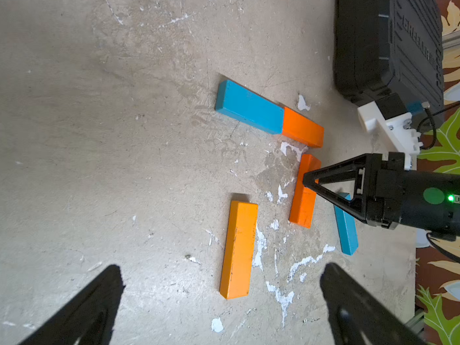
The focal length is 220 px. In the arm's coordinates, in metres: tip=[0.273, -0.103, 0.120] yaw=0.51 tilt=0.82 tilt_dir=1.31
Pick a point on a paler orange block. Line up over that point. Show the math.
Paler orange block: at (238, 248)
Going straight down, the gripper lands at: (146, 226)
Offset right in the image: about 0.087 m
Offset up in the image: about -0.030 m
Image right, in the arm's axes = (cos(yaw), sin(yaw)) = (cos(0.51), sin(0.51)) = (0.873, 0.488)
Image up, in the arm's axes = (-sin(yaw), cos(yaw)) = (-0.488, 0.873)
Move = offset right * image right + offset up * image up = 0.087 * (0.873, 0.488) + (-0.030) * (-0.488, 0.873) = (0.091, 0.016) m
New position = tip + move = (0.273, -0.103) + (0.091, 0.016) = (0.364, -0.087) m
Length of the move = sqrt(0.091^2 + 0.016^2) = 0.092 m
Lined up before moving (within 0.02 m)? 0.092 >= 0.02, so no
